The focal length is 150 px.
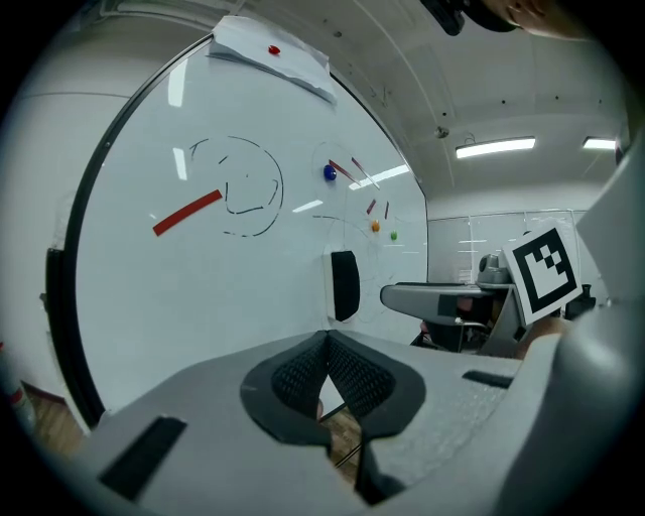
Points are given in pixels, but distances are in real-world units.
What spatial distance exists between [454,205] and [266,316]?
367.0 cm

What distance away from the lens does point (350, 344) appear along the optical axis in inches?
3.36

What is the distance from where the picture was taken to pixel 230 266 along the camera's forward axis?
154 mm

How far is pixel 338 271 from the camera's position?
0.763ft

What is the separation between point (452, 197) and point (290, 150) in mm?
3619

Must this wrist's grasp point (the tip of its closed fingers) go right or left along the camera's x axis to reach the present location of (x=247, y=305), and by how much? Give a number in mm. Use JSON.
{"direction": "left", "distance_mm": 99}

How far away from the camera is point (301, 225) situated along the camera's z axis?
8.71 inches

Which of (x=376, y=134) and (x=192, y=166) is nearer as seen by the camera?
(x=192, y=166)

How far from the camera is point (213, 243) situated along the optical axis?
0.465 feet

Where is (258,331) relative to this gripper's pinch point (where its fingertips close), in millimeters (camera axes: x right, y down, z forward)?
(-90, 40, 62)

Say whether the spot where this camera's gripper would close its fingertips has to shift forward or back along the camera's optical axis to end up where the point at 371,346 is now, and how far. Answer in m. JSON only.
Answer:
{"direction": "back", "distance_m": 0.030}

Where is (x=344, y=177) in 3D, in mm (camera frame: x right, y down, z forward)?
(42, -164, 291)

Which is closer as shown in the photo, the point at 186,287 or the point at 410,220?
the point at 186,287

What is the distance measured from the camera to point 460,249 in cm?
233.1

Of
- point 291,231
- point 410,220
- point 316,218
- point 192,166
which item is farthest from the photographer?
point 410,220

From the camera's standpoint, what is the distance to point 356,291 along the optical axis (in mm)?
253

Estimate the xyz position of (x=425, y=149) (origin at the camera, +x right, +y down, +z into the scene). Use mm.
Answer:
(1628, -1723, 1861)

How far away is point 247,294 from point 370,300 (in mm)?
281

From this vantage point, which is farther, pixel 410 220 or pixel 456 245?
pixel 456 245

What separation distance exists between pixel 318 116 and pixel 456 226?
11.077 feet

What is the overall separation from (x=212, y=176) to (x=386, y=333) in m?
0.535

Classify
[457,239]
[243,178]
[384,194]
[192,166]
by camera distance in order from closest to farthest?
1. [192,166]
2. [243,178]
3. [384,194]
4. [457,239]

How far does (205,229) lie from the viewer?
136 millimetres

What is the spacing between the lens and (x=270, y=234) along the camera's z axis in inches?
7.40

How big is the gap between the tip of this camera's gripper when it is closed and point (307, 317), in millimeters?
127

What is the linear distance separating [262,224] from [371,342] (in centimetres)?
17.1

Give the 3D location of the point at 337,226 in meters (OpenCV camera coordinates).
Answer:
(0.024, -0.057, 0.273)
